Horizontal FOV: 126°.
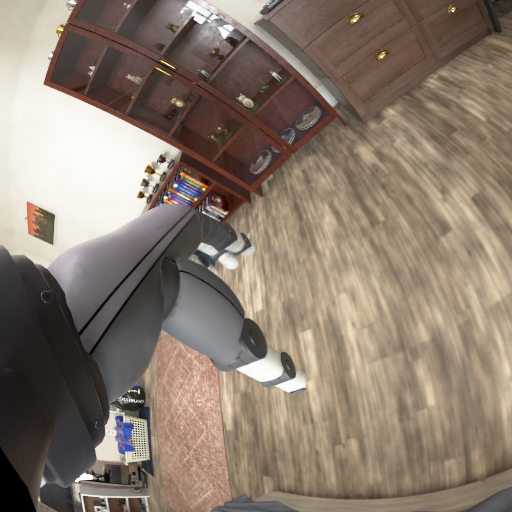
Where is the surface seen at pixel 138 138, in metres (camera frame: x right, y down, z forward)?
(-0.870, -0.870, 1.419)

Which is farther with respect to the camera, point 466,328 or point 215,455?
point 215,455

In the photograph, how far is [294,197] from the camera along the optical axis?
4.446 ft

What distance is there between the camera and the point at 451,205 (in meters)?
0.633

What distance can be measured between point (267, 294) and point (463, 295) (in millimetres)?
942

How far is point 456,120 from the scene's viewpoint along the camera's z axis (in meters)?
0.644

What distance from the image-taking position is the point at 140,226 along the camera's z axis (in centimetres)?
7.8

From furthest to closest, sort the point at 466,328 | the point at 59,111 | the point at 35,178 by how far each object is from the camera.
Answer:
the point at 35,178
the point at 59,111
the point at 466,328

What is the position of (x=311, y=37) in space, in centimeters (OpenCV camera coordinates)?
(24.6, -96.9, 68.6)

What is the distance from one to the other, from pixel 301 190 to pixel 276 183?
0.286 metres

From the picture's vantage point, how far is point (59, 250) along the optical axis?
2227 millimetres

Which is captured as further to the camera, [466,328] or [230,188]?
[230,188]

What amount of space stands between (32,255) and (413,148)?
4050 millimetres

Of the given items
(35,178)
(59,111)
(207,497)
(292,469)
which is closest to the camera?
(292,469)

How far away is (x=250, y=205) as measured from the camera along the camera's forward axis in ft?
5.638

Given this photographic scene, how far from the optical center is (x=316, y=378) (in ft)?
2.761

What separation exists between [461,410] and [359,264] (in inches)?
27.06

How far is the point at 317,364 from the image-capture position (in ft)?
2.841

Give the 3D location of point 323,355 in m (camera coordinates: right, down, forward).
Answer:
(0.275, 0.406, 0.863)

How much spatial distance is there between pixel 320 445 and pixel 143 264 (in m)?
1.018

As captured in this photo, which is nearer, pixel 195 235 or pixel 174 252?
pixel 174 252

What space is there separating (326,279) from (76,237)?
103.93 inches

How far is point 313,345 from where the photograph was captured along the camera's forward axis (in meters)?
0.917
